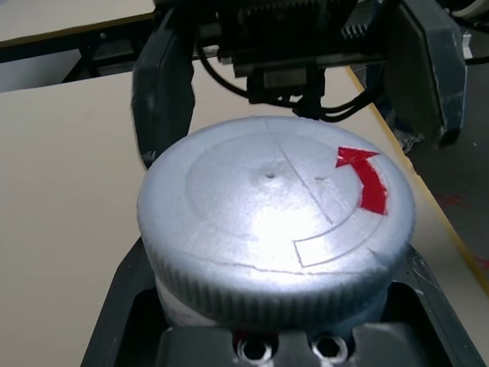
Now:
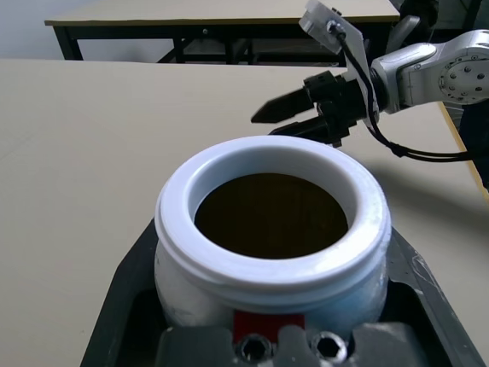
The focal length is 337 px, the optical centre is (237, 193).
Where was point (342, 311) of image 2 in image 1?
on the gripper
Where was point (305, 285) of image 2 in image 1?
moved
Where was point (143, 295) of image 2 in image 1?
on the gripper
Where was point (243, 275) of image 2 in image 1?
moved
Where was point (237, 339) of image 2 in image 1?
on the gripper
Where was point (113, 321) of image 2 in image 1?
on the gripper
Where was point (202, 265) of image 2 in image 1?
moved
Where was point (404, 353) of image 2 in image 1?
on the gripper
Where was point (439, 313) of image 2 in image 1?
on the gripper
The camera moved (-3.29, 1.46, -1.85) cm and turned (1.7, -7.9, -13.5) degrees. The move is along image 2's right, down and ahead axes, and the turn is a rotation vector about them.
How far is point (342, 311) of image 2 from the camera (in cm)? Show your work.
Same point in image 1: it moves with the camera, so can't triangulate
Depth by eye ≈ 6.8 cm
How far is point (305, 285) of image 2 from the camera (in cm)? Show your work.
Same point in image 1: it moved, so can't triangulate
Depth by eye ≈ 6.2 cm
